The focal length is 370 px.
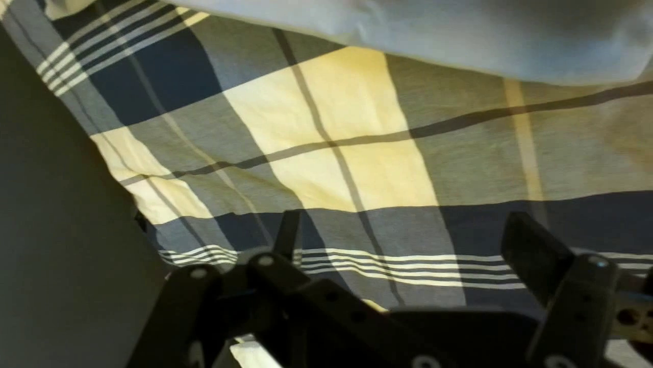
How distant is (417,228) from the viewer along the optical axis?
1.198 ft

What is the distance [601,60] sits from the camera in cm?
20.8

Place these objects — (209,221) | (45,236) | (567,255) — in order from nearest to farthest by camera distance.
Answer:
(567,255) → (209,221) → (45,236)

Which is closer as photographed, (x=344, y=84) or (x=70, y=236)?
(x=344, y=84)

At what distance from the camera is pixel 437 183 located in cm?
32.3

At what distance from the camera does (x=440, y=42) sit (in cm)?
24.2

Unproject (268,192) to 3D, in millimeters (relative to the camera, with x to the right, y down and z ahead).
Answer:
(-69, 8, 431)

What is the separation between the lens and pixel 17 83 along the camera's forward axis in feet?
4.153

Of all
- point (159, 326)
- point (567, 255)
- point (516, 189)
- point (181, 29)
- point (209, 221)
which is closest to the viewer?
point (159, 326)

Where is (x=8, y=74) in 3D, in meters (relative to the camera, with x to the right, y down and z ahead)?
(-1.059, -0.368, 1.241)

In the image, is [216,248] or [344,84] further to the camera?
[216,248]

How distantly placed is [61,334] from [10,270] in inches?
12.73

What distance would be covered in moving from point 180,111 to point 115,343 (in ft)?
5.326

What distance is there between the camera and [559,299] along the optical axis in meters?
0.090

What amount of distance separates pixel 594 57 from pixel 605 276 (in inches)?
6.19

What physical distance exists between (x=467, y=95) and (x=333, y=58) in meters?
0.105

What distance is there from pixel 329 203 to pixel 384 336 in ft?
1.067

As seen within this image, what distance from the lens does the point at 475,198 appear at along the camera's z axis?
31.7 centimetres

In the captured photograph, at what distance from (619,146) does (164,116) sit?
0.393 metres

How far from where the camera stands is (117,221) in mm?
1598

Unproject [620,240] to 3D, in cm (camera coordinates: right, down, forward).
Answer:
(22.3, 4.2, 28.7)

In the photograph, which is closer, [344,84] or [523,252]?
[523,252]

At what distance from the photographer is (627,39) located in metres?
0.199
